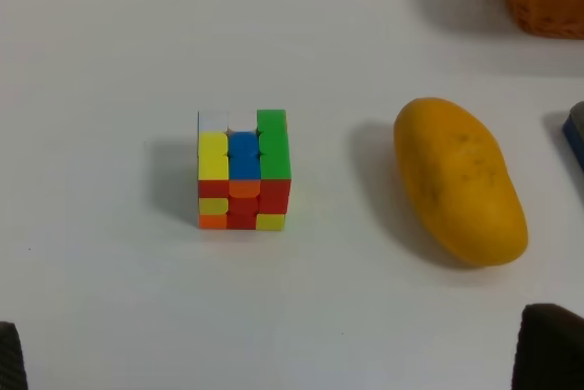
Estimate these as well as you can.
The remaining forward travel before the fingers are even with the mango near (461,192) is 14.0 centimetres.
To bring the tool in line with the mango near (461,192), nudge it right.
